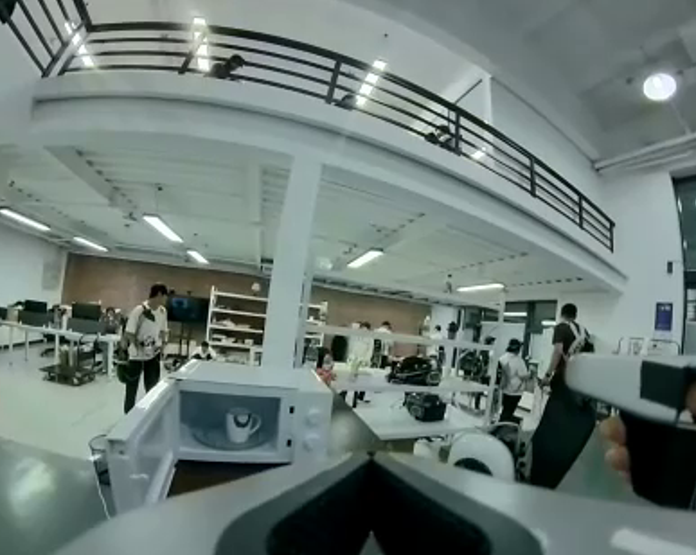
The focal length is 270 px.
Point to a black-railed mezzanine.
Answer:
(337, 67)

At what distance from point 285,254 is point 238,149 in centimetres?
83.6

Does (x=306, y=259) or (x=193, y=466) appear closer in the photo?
(x=193, y=466)

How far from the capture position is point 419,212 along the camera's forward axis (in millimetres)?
3020

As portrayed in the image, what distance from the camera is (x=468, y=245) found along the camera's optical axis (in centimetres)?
368.2

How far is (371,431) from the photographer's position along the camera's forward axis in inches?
37.98

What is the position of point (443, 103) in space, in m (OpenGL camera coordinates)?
(0.922, 1.814, -2.519)

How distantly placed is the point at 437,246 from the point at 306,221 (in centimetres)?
271.3

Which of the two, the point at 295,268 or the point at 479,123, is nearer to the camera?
the point at 295,268

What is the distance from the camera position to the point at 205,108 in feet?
5.53

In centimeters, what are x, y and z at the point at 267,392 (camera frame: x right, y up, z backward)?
(-21.2, -28.8, -63.9)

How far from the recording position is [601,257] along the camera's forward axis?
113.38 inches

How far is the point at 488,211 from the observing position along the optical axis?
90.34 inches

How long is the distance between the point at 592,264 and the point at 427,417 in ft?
10.15

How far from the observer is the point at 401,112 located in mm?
2390

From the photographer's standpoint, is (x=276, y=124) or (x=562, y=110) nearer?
(x=276, y=124)

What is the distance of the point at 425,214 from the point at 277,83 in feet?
6.37

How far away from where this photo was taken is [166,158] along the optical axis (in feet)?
7.79
